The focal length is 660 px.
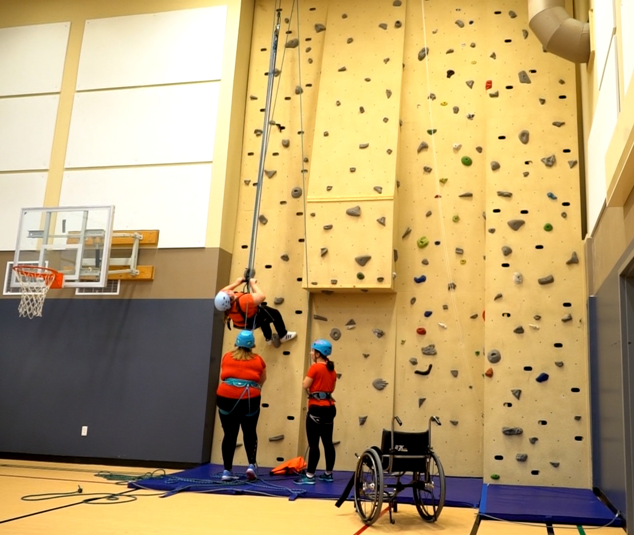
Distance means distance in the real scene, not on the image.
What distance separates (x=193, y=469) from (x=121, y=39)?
4.94 metres

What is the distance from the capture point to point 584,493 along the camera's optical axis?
5320 millimetres

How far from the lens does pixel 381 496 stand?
3861mm

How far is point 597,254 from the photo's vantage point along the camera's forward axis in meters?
5.44

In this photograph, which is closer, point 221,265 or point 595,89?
point 595,89

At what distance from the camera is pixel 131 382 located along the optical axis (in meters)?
6.80

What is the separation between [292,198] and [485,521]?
155 inches

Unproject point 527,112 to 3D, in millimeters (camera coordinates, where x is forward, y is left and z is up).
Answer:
(6516, -2075, 1529)

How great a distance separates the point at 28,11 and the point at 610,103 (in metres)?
6.93

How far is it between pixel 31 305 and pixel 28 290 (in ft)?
0.53

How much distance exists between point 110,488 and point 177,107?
414cm

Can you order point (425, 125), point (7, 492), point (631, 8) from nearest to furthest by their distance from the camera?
point (631, 8)
point (7, 492)
point (425, 125)

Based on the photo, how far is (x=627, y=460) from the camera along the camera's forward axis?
405 centimetres

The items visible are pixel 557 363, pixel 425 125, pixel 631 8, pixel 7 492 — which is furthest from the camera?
pixel 425 125

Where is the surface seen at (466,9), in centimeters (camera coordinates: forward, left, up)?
(718, -162, 280)

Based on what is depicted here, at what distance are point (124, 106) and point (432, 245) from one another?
3.82 meters

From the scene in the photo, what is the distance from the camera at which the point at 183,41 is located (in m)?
7.53

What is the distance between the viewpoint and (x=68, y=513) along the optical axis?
412cm

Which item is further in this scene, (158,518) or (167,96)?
(167,96)

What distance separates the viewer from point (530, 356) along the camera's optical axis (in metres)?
5.97

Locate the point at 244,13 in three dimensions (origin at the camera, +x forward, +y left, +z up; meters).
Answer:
(7.49, 0.82, 2.88)

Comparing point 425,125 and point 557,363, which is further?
point 425,125

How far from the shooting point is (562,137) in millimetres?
6359
